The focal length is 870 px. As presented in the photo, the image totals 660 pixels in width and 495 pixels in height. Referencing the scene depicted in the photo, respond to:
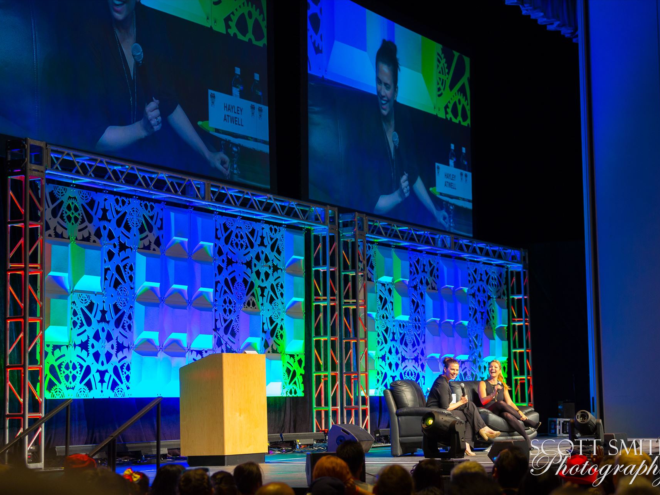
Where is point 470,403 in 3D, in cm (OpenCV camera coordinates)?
(149, 166, 930)

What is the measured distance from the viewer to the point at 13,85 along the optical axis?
26.7 feet

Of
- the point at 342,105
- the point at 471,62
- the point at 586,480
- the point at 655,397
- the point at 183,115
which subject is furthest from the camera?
the point at 471,62

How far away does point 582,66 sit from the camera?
740cm

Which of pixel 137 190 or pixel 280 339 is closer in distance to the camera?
pixel 137 190

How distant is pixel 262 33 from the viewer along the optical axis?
1093cm

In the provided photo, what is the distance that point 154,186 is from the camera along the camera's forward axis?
9757mm

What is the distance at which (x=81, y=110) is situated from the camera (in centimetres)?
871

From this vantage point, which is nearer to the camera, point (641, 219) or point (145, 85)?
point (641, 219)

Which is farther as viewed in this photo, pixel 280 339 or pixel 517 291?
pixel 517 291

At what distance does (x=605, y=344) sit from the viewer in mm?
7042

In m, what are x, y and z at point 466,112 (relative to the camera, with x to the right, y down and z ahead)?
(2.30, -2.27, 14.69)

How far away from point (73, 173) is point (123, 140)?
1.01 metres

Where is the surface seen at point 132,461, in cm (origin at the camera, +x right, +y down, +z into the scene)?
(-196, 212, 868)

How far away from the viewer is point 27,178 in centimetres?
766

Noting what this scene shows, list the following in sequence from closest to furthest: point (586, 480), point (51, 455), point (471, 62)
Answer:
point (586, 480) < point (51, 455) < point (471, 62)

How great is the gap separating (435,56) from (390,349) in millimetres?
4803

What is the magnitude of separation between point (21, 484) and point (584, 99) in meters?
6.87

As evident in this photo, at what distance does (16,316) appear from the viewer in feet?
25.1

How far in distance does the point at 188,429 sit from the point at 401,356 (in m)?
5.58

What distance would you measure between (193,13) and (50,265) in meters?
3.48

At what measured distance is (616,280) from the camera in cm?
700

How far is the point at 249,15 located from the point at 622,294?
6020 mm
